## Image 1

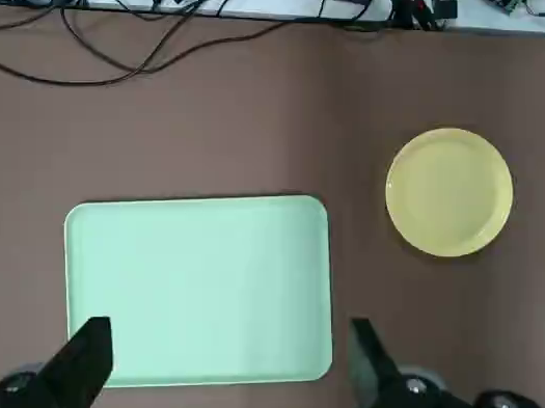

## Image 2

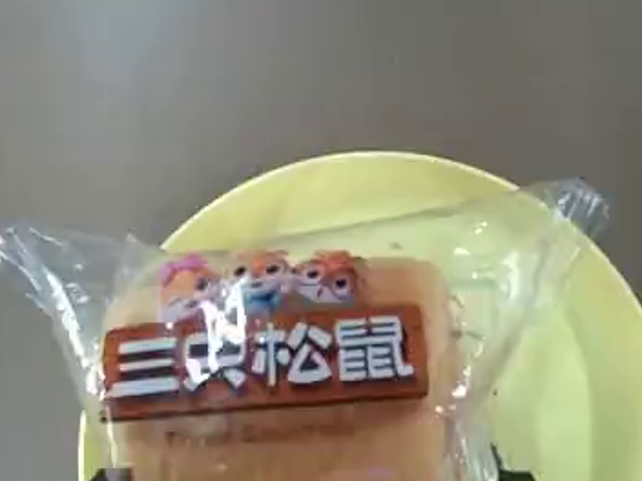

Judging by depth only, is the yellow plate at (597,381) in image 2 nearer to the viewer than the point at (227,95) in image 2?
yes
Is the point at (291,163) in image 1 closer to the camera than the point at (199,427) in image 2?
no
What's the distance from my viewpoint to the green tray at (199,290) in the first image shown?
0.590 m
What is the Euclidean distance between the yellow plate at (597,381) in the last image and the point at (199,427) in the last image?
0.139 m
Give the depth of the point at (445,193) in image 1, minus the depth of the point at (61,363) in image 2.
0.353 m
